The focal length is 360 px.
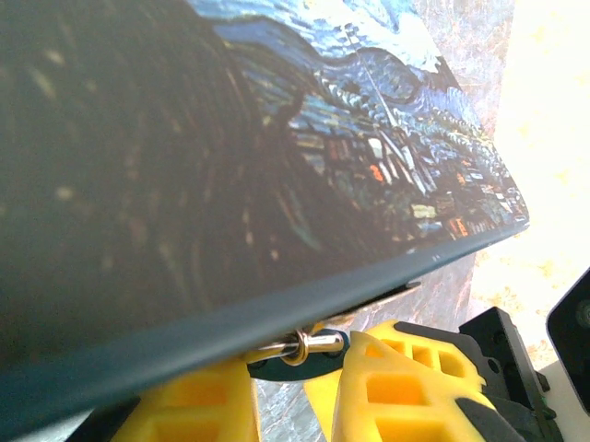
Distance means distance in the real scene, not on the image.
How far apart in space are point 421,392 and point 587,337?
10.3cm

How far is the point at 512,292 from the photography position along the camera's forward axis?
1.925ft

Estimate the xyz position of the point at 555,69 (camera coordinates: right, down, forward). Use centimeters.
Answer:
(39.7, -22.8, 53.8)

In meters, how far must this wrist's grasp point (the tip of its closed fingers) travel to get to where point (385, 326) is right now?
0.071

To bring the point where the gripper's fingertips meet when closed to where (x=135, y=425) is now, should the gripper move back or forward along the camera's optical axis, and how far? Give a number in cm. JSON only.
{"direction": "back", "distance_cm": 3.9}

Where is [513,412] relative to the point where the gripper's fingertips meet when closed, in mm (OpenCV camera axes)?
(82, 36, 39)

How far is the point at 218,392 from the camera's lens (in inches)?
2.67

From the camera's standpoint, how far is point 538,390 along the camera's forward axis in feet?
0.487

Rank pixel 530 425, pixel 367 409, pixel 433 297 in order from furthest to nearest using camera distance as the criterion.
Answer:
pixel 433 297, pixel 530 425, pixel 367 409

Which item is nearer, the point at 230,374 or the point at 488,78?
the point at 230,374

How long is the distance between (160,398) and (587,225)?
0.644 m

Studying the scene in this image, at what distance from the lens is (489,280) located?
0.609m

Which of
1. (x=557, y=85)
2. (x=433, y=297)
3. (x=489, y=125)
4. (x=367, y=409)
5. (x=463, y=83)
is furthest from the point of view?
(x=557, y=85)

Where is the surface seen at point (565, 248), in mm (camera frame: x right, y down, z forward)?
(412, 39, 538)

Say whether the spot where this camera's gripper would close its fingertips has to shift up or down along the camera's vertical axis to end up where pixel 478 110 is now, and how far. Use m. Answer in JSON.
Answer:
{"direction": "up", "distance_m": 0.176}

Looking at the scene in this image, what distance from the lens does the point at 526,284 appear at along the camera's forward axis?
22.54 inches

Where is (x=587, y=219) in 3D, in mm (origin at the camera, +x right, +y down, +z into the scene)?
(430, -3, 520)

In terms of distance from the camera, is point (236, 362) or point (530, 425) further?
point (530, 425)

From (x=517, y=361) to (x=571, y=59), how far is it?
56.7 cm

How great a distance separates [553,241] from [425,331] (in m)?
0.522

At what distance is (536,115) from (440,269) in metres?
0.321

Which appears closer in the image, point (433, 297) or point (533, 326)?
point (433, 297)

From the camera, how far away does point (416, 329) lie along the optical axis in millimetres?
154

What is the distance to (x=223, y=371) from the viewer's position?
0.072 meters

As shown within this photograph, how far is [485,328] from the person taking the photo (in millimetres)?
173

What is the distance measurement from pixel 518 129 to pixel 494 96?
4.69 inches

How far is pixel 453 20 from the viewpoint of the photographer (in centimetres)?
35.7
